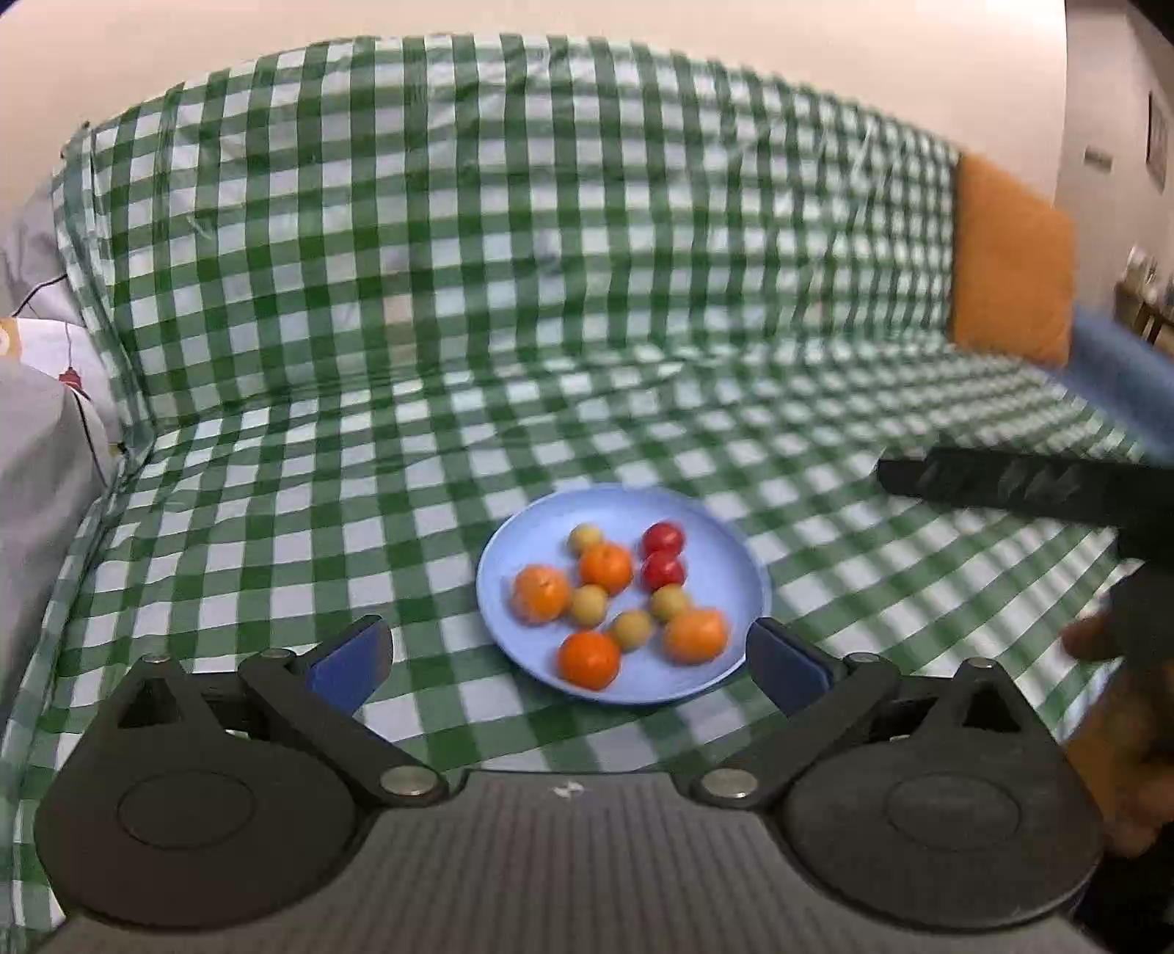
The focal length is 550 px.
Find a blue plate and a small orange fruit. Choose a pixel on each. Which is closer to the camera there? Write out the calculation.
Blue plate: pixel (727, 577), depth ~ 39.3 cm
Small orange fruit: pixel (540, 601), depth ~ 34.8 cm
Compare the depths: 34.8 < 39.3
Answer: small orange fruit
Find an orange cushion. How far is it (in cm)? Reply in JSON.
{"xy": [992, 227], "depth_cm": 78.2}
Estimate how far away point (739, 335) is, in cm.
75.7
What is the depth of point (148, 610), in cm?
32.4
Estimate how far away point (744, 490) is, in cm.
49.5
